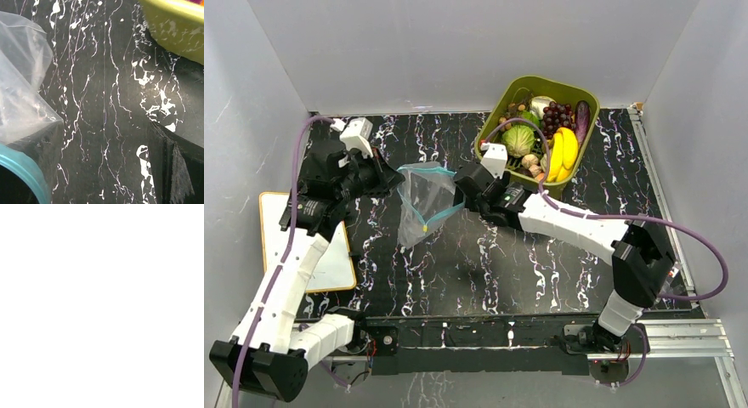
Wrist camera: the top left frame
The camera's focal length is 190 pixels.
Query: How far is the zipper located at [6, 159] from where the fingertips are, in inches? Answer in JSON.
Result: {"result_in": 3.3}
